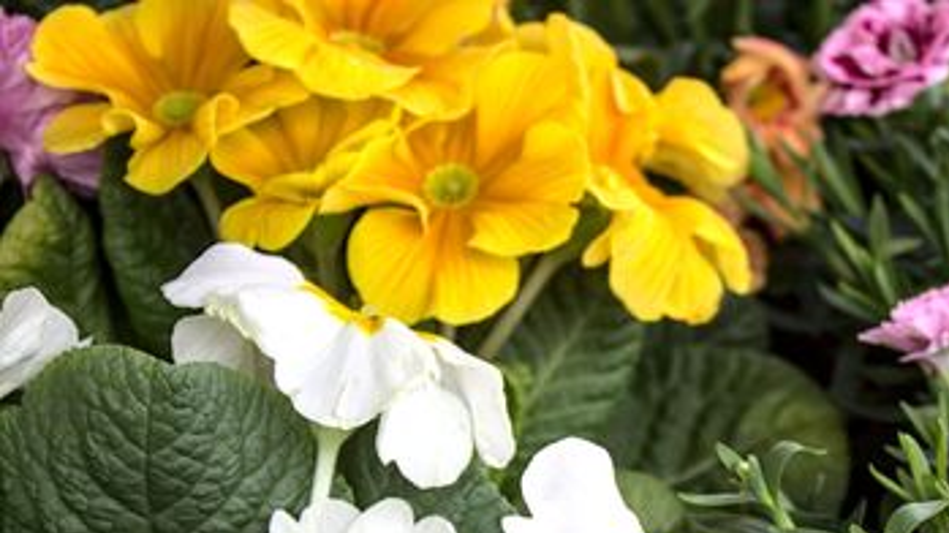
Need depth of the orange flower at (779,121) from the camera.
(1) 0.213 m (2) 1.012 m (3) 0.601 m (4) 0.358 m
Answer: (3)
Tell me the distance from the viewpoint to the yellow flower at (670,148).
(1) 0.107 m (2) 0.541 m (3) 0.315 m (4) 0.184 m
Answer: (2)
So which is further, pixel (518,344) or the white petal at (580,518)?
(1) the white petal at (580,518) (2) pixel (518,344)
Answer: (2)
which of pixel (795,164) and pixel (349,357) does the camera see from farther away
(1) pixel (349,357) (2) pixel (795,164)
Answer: (2)
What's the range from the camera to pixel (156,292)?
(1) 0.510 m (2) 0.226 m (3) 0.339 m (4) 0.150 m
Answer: (1)
